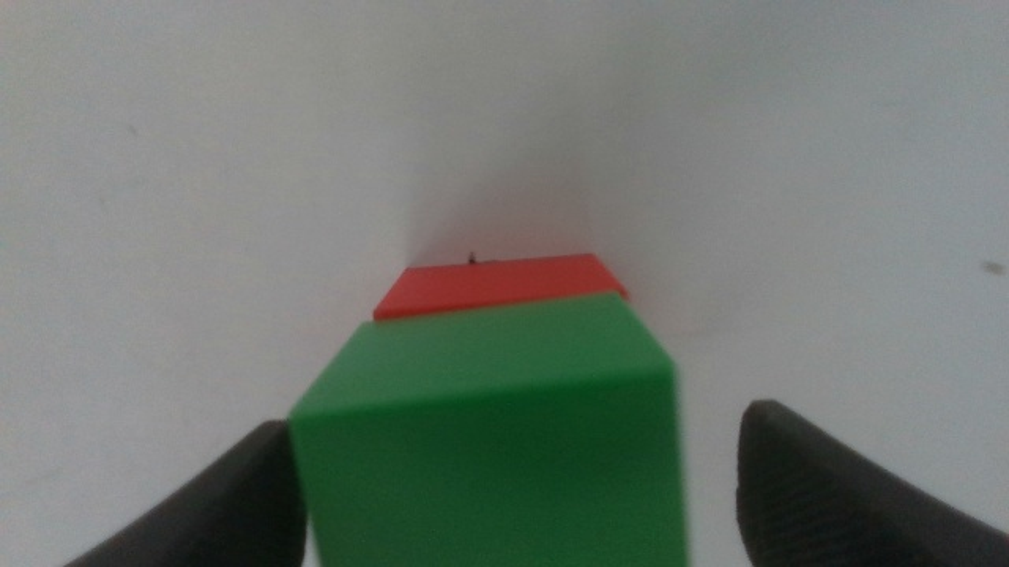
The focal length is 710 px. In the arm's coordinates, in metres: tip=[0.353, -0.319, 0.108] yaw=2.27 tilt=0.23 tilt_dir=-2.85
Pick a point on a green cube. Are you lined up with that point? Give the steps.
Green cube: pixel (484, 435)
Where the gripper would land: (527, 469)
Gap right in the picture ≈ -0.007 m
Gap up in the picture ≈ 0.011 m
Picture right, in the arm's axes = (cos(yaw), sin(yaw)) = (cos(2.27), sin(2.27)) = (-0.644, 0.765)
Picture up, in the arm's axes = (-sin(yaw), cos(yaw)) = (-0.765, -0.644)
Move = gap right · picture right + gap up · picture up = -0.007 · (-0.644, 0.765) + 0.011 · (-0.765, -0.644) = (-0.004, -0.012) m
New position = tip + move = (0.353, -0.319) + (-0.004, -0.012) = (0.349, -0.331) m
Distance to move = √((-0.004)² + (-0.012)²) = 0.013 m
Lined up (within 0.02 m)? 0.013 < 0.02, so yes
